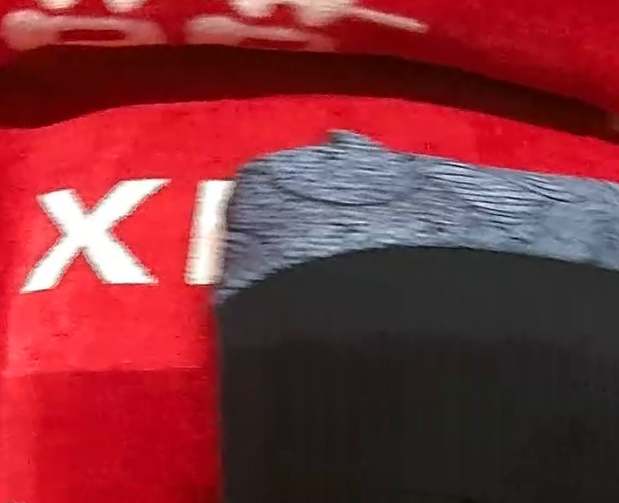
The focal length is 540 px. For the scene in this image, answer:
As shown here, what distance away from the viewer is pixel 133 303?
21.6cm

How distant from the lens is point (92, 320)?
21.3 centimetres

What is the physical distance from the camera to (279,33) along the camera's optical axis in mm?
222

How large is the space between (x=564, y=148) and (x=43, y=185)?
0.943 feet

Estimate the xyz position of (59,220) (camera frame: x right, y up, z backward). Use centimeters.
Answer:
(-11.5, 1.8, -23.4)

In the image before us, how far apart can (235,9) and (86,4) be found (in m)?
0.060

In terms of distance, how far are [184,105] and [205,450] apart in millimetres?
165

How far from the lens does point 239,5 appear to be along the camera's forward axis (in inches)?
8.08

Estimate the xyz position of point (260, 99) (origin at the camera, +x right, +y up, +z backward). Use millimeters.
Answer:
(-23, 77, -265)

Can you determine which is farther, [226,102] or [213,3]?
[226,102]

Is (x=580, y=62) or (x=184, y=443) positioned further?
(x=580, y=62)

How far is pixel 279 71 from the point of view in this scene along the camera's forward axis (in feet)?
0.883

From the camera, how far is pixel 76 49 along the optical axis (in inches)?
8.42

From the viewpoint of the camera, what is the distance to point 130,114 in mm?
256

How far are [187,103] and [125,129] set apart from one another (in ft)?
0.108

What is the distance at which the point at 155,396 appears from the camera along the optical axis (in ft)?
0.654

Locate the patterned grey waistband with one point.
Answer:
(483, 213)
